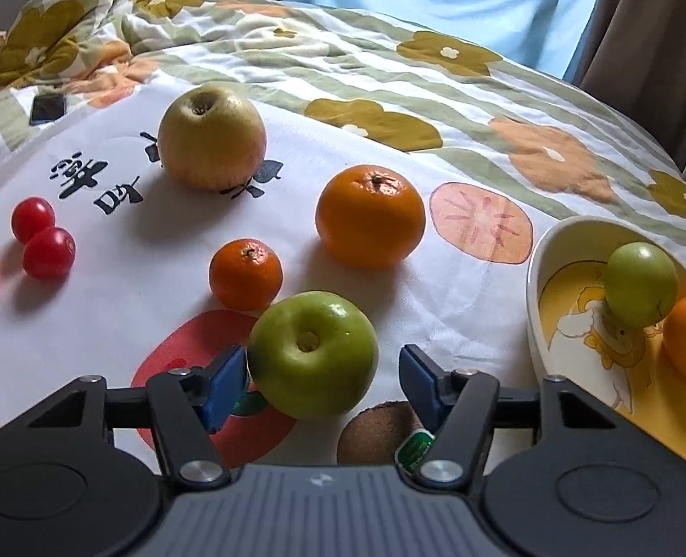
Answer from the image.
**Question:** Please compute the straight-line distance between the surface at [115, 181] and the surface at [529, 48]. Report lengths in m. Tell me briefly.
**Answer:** Best guess: 1.49 m.

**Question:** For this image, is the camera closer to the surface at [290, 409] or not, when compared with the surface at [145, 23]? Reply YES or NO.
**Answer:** YES

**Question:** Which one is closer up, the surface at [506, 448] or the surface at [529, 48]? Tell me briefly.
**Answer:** The surface at [506, 448] sits closer.

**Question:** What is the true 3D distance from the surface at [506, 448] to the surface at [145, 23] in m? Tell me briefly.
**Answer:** 1.14 m or so.

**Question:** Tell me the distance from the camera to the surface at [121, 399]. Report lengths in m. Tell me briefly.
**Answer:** Roughly 0.08 m.

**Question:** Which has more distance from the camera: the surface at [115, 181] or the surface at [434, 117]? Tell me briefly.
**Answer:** The surface at [434, 117].

